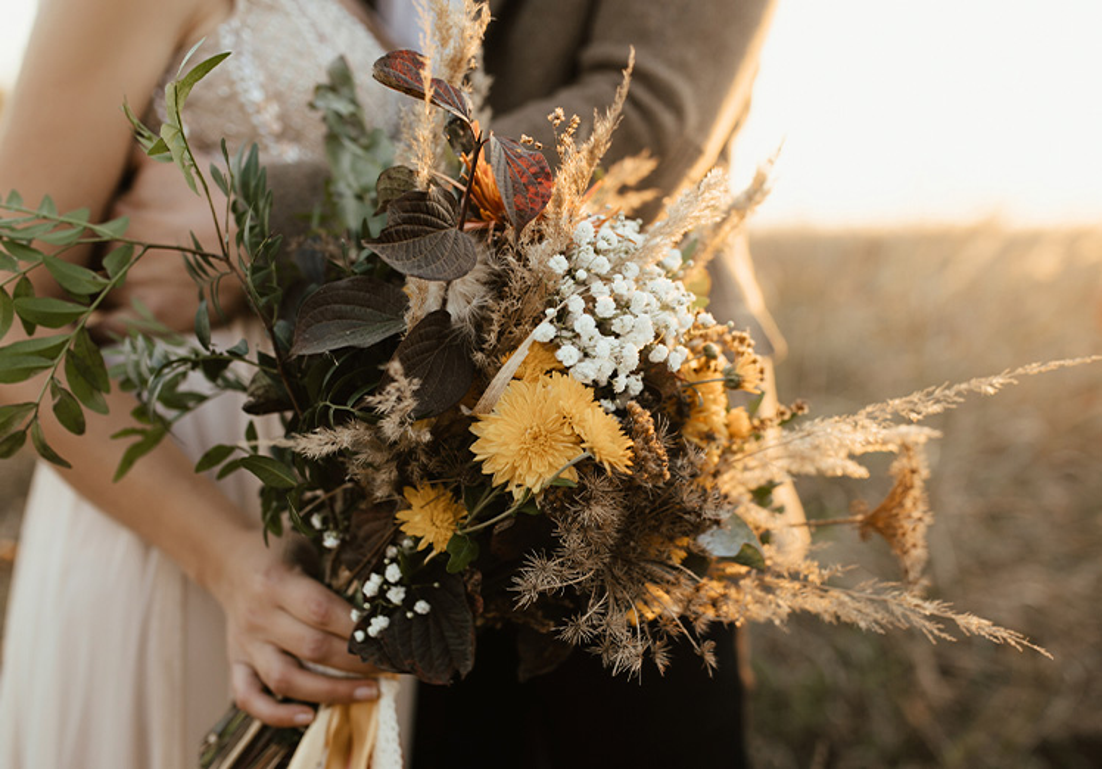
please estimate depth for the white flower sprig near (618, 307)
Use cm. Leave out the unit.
48.3
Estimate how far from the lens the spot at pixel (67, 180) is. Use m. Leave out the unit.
0.624
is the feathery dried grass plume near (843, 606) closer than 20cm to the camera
nope
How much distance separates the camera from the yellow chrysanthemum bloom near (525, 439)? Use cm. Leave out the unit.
44.9
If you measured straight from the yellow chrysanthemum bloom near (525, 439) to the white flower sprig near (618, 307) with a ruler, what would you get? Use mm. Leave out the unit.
101
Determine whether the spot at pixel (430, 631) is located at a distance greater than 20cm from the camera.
yep
